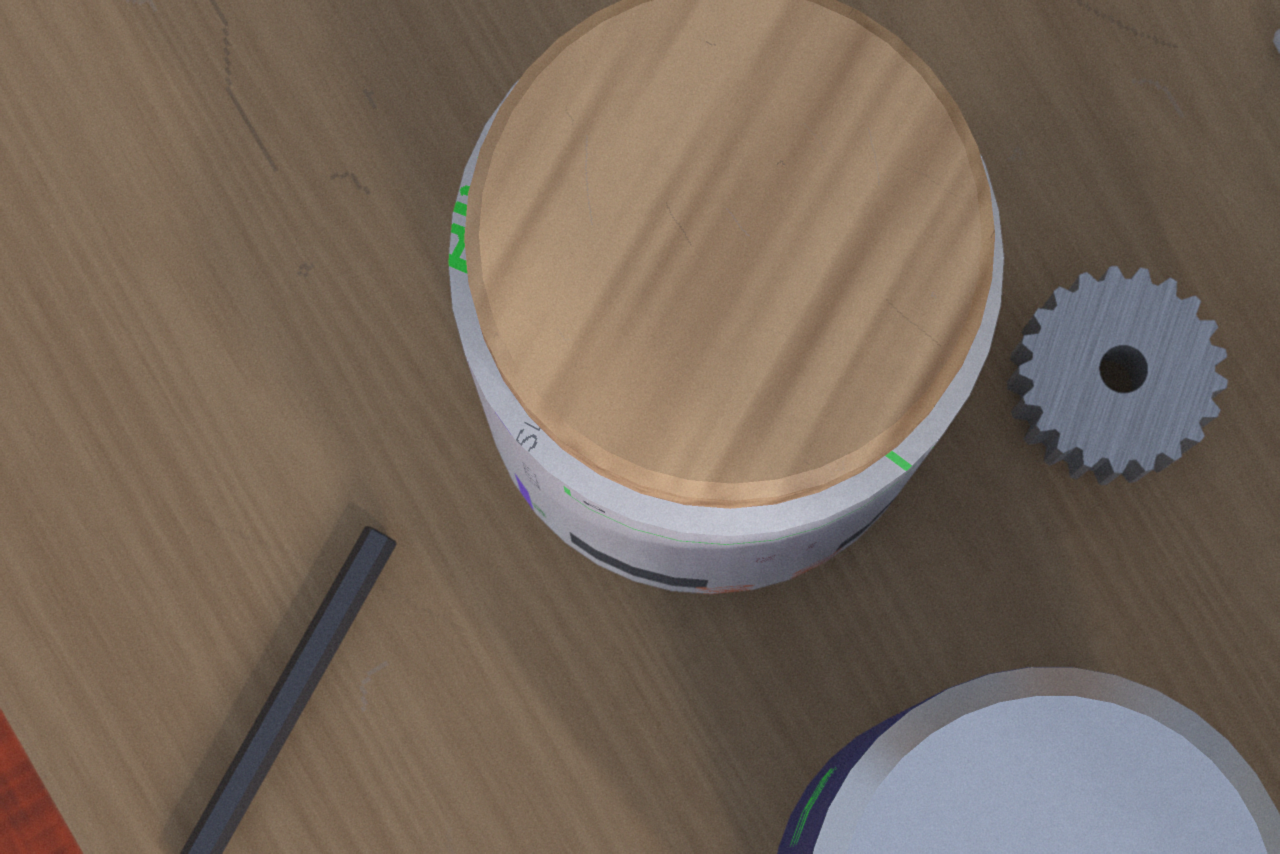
Input: Which of the gear near (1150,358) or pixel (1243,787) is the shorter distance from the camera? Return JSON.
Output: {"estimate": "pixel (1243,787)"}
Input: Guess how far the jar near (723,283) is from the lens. Use m. Return JSON.
Output: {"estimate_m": 0.452}
Input: Straight-line distance, the gear near (1150,358) to pixel (1091,116) in m? Return JSON.
Output: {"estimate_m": 0.049}
Input: the depth at pixel (425,305) in m? Return JSON.
Output: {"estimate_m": 0.587}
Input: Which one is more in the foreground, pixel (864,153) or pixel (70,721)? Return JSON.
Output: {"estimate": "pixel (864,153)"}
Input: Which has more distance from the camera: pixel (868,67) or pixel (1091,116)? Return JSON.
Output: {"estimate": "pixel (1091,116)"}
Input: how far away is pixel (942,837) from the camera in this shot
Use m. Return JSON.
Output: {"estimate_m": 0.455}
